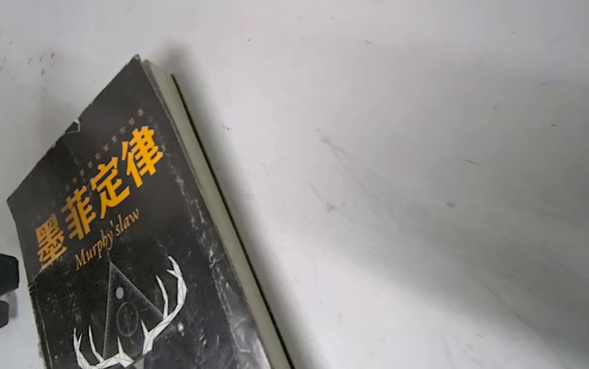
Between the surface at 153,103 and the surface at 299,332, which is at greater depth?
The surface at 153,103.

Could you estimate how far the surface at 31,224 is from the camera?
0.267m.

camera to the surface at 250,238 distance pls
0.216m.

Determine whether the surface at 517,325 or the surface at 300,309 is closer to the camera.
The surface at 517,325.

